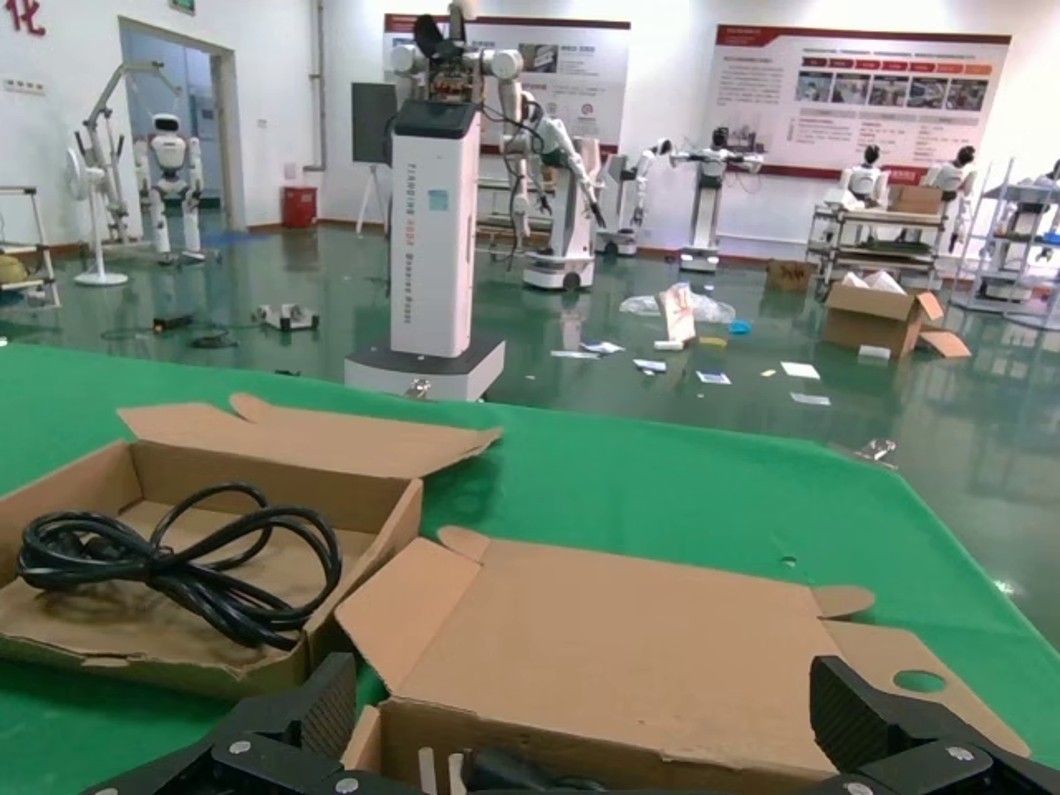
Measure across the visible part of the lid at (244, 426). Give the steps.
Actual span ≈ 30.5 cm
Opposite edges: (120, 409), (466, 457)
Span in pixels = √((466 − 120)² + (457 − 409)²) = 349 px
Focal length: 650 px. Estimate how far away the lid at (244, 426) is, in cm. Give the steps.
Depth = focal length × actual span / span in pixels = 650 × 30.5 / 349 = 56.8 cm
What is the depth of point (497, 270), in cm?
612.7
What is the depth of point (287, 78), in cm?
687.9
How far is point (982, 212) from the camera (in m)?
6.168
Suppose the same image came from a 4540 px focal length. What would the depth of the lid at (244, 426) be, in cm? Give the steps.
Depth = focal length × actual span / span in pixels = 4540 × 30.5 / 349 = 396.8 cm
